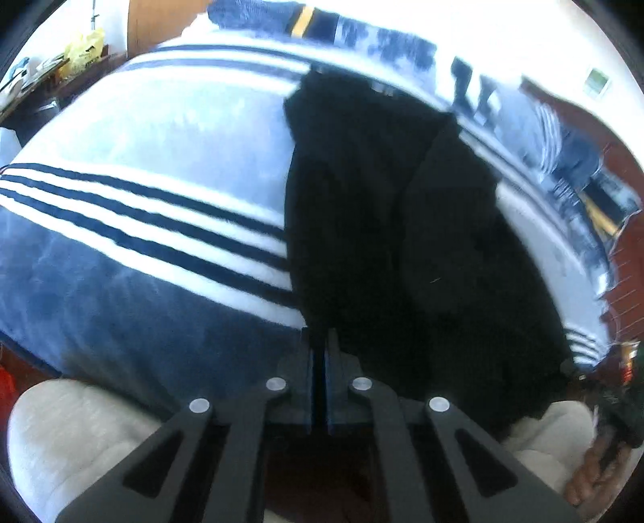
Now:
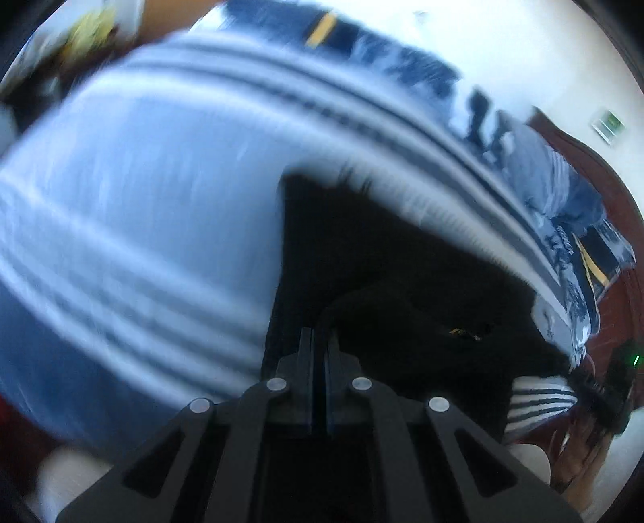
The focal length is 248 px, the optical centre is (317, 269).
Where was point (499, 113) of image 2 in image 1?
[482, 77]
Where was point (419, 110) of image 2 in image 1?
[403, 80]
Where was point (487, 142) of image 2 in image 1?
[475, 104]
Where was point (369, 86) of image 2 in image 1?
[352, 63]
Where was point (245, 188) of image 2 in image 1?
[239, 123]
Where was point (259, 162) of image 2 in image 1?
[251, 109]
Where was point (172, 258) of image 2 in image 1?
[177, 166]
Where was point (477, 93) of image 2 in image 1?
[458, 61]
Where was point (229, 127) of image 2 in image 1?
[226, 92]
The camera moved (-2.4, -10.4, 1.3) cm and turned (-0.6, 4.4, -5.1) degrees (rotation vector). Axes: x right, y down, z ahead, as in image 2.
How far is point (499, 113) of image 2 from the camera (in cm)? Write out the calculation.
Match in image 1: (482, 77)
Lens distortion: too large to triangulate
Depth by eye ~ 59.2 cm
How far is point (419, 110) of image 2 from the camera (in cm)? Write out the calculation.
Match in image 1: (403, 80)
Lens distortion: too large to triangulate
Depth by eye ~ 57.0 cm
